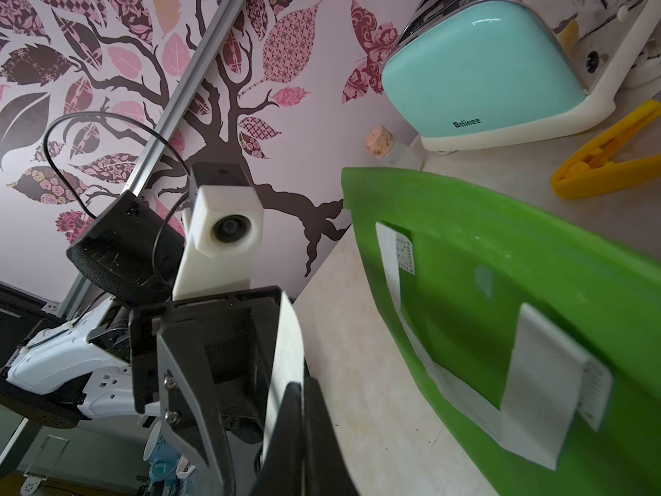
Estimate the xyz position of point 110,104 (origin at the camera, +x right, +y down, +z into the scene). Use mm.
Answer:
(-419, -255, 483)

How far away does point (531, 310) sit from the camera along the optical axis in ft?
0.368

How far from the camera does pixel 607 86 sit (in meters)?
0.328

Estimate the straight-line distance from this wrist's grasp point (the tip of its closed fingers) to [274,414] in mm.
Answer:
17

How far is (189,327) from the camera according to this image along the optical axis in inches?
5.91

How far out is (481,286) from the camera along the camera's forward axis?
0.506 ft

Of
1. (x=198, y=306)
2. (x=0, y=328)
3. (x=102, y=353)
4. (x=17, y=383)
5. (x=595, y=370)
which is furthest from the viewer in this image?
(x=0, y=328)

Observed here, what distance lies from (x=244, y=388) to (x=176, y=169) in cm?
51.6

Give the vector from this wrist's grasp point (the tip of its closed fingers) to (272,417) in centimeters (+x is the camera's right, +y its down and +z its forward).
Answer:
(-1.3, 1.2, 0.9)

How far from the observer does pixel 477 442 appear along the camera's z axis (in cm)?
21.3

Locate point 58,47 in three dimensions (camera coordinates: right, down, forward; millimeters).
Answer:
(-475, -326, 430)

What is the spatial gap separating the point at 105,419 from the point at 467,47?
2.271 feet

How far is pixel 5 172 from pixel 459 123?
0.814 m

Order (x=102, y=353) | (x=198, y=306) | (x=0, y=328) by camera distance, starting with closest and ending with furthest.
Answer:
(x=198, y=306)
(x=102, y=353)
(x=0, y=328)

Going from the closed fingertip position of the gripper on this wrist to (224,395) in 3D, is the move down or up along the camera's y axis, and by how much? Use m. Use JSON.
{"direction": "down", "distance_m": 0.042}

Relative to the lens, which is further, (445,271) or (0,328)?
(0,328)

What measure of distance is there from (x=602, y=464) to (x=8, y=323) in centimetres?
91.5

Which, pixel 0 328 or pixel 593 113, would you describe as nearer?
pixel 593 113

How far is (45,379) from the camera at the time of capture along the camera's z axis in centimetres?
31.4

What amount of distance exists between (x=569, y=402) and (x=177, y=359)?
0.167 metres

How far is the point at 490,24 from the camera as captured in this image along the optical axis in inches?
11.95

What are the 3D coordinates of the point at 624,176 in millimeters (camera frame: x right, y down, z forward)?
(282, -65, 296)

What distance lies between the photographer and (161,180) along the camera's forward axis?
552mm

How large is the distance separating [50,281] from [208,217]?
2.283ft

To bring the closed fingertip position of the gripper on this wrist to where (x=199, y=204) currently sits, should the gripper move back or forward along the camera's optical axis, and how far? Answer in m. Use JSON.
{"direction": "forward", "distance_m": 0.040}

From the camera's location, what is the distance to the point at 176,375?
0.134 m

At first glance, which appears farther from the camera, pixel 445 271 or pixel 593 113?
pixel 593 113
